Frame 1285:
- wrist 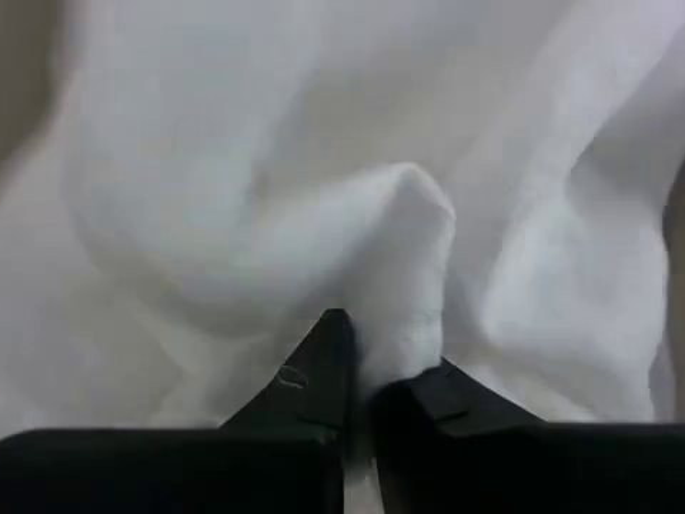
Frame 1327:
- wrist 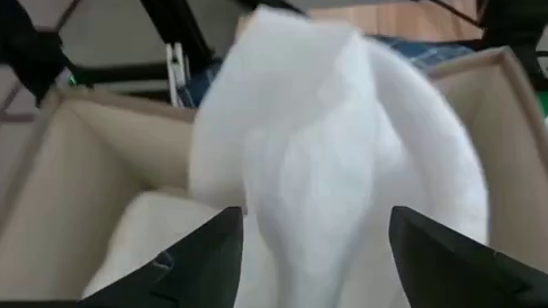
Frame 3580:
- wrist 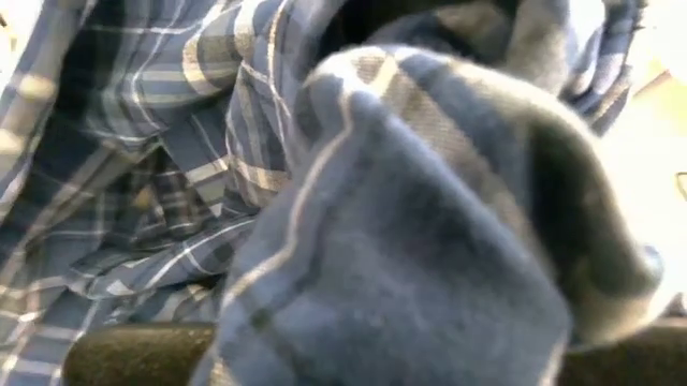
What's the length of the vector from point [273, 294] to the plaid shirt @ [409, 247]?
around 1.0 in
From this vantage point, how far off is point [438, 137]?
around 2.6 in
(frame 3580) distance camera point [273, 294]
around 2.4 in
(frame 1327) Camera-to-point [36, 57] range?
around 19.9 in
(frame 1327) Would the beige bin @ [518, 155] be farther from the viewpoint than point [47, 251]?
no
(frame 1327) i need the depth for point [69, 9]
around 107.5 in
